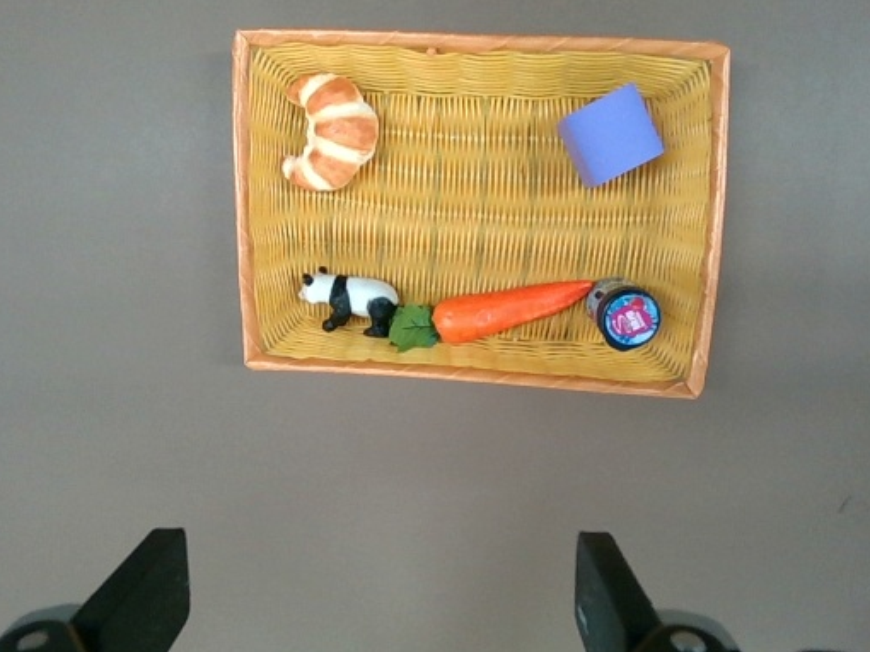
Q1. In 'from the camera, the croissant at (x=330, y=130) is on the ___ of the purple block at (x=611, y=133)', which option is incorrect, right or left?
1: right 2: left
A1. 1

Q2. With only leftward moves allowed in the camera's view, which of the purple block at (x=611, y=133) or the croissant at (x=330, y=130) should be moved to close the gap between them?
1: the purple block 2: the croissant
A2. 1

